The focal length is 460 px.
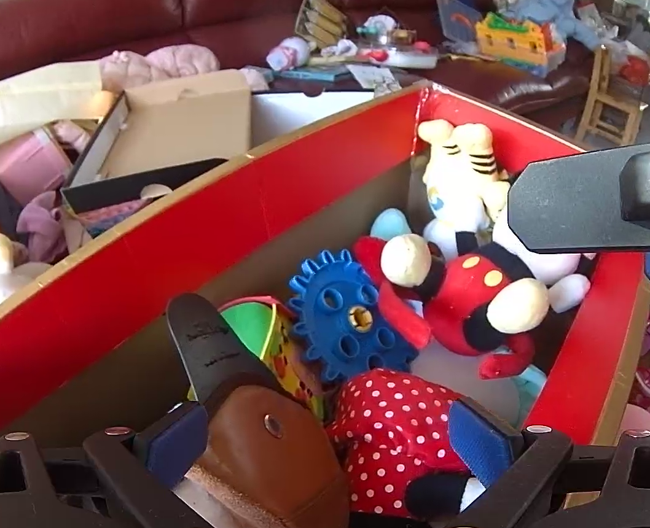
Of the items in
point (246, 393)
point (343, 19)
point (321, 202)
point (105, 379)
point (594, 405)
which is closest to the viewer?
point (594, 405)

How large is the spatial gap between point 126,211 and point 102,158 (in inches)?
5.95

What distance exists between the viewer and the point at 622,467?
0.227ft

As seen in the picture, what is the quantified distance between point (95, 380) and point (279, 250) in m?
0.175

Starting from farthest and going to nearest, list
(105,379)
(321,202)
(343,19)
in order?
(343,19) > (321,202) > (105,379)

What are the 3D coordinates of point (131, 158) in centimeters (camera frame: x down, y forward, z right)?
(-15.5, 61.1, -27.8)

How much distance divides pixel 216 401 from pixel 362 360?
171 millimetres

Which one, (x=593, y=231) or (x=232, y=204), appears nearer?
(x=593, y=231)

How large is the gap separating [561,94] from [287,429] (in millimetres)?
2355

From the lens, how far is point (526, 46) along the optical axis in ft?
5.868

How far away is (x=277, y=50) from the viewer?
1.347m

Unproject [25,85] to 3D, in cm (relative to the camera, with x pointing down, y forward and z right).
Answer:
(-31.7, 62.7, -51.4)

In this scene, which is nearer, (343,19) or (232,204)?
(232,204)

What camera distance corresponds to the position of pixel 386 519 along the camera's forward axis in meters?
0.232

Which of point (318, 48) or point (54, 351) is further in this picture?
point (318, 48)

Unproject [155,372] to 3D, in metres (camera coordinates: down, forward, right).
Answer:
(0.077, 0.310, -0.123)

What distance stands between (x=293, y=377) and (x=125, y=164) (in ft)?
1.463

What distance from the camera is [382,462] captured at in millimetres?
245

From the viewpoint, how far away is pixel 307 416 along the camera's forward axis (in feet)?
0.821

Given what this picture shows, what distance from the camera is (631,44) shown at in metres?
2.383

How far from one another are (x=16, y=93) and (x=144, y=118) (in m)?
0.245

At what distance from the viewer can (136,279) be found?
274 mm

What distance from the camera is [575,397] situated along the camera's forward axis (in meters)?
0.200
